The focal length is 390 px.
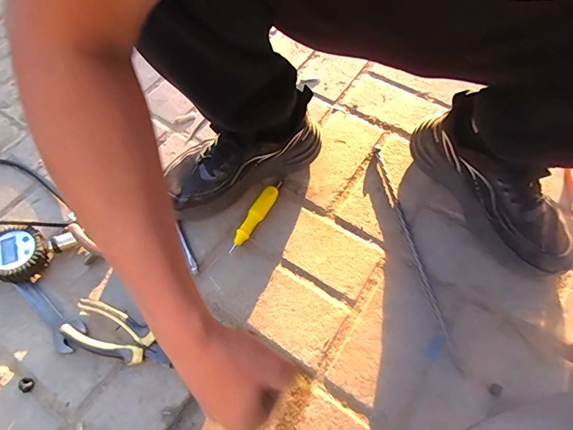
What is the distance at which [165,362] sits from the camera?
452mm

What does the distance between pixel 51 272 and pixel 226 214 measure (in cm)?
25.0

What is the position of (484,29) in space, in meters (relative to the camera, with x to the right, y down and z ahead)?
(0.180, -0.170, 0.370)

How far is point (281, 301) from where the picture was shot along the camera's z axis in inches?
19.80

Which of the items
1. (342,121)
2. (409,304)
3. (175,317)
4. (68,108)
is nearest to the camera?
(68,108)

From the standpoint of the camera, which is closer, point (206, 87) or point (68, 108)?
point (68, 108)

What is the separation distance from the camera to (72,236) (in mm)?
501

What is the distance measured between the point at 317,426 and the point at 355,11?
0.431 meters

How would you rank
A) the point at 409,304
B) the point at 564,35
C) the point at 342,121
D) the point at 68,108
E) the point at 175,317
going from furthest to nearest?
1. the point at 342,121
2. the point at 409,304
3. the point at 564,35
4. the point at 175,317
5. the point at 68,108

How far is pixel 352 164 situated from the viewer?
0.616 m

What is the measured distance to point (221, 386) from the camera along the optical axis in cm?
27.8

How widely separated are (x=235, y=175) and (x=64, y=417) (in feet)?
1.159

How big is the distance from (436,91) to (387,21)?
349 mm

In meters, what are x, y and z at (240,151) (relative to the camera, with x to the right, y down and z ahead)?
(-0.062, -0.085, 0.516)

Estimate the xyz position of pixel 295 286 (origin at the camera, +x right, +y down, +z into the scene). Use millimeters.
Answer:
(11, 94, 514)

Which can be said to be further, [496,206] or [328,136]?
[328,136]

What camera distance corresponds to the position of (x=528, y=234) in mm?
512

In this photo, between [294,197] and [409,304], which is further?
[294,197]

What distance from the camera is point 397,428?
437 millimetres

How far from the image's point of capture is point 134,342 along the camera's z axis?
0.461m

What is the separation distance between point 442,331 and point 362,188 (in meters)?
0.224

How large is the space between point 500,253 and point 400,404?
0.244 metres

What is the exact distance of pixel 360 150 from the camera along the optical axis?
63.0cm
